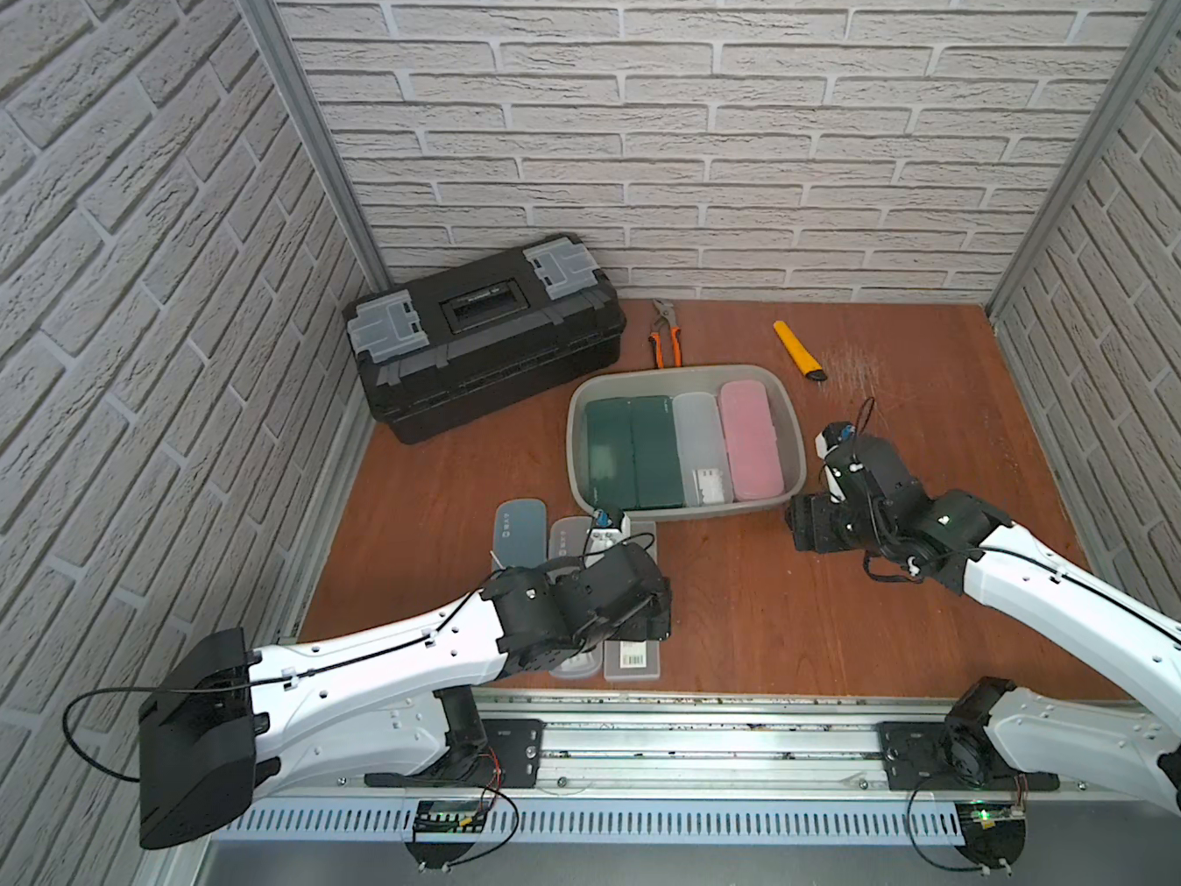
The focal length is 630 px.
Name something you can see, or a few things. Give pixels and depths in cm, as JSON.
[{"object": "dark green flat pencil case", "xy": [656, 467], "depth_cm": 97.9}, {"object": "clear frosted pencil case", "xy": [701, 464], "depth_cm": 99.9}, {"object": "black plastic toolbox", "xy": [441, 356], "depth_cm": 93.0}, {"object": "grey-green storage tray", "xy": [640, 441], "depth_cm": 101.0}, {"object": "orange-handled pliers", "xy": [665, 322], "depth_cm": 119.9}, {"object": "yellow utility knife", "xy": [805, 362], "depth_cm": 114.2}]
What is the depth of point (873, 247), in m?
1.17
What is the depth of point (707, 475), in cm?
97.3
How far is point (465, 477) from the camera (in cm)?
99.8
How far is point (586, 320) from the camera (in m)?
1.00
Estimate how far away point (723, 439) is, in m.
1.02
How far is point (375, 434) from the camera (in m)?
1.05
